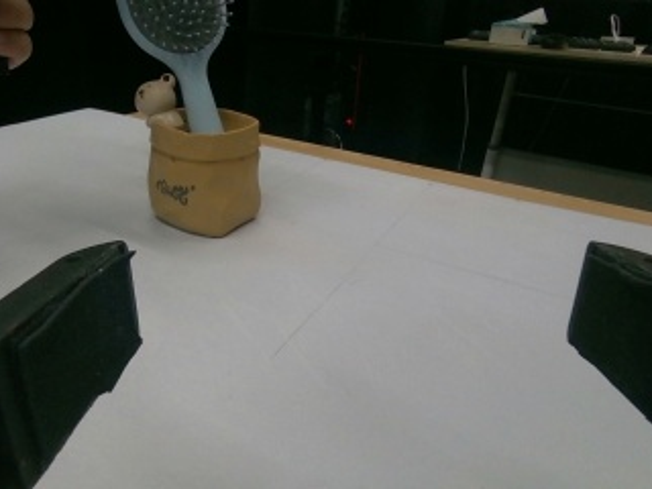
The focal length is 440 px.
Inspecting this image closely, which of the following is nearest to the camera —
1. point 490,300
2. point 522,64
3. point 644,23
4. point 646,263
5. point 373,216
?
point 646,263

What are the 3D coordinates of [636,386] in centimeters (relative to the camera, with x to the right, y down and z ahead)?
(5.2, 2.4, 7.5)

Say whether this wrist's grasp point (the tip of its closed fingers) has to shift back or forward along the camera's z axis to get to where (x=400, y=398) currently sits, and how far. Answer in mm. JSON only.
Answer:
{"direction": "forward", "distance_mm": 91}

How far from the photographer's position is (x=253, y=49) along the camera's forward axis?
1398 millimetres

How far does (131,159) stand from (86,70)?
99.5 centimetres

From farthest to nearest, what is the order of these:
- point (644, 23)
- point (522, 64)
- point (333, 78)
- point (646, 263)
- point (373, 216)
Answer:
point (333, 78) → point (644, 23) → point (522, 64) → point (373, 216) → point (646, 263)

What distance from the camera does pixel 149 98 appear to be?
29.3 centimetres

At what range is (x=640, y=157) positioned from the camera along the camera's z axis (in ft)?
4.884

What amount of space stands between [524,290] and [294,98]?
1.455 m

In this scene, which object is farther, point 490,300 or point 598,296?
point 490,300

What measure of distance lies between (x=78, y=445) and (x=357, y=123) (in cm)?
197.5

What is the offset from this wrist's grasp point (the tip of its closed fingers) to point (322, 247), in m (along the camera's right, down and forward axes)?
(-0.008, -0.004, 0.207)

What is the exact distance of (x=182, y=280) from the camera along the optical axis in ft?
0.897

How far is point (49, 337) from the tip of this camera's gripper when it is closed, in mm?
68

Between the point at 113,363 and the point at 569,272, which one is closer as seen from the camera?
the point at 113,363

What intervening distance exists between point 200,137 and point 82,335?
23.7 cm

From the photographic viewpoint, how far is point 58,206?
35.2 centimetres

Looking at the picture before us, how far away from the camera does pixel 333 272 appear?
0.293 metres

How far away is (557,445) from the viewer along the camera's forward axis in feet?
0.615

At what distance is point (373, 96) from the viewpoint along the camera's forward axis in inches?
74.36

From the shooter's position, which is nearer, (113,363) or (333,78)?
(113,363)

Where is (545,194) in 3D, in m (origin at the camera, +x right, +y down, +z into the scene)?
(0.229, -0.052, 0.467)

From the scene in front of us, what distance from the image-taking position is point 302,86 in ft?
5.285

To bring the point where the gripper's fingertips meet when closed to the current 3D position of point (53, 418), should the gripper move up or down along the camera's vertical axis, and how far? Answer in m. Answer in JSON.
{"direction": "down", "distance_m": 0.019}

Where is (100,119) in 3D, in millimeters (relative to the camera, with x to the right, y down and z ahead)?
(-302, -168, 583)

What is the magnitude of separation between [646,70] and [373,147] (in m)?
1.110

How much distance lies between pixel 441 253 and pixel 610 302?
24.5 cm
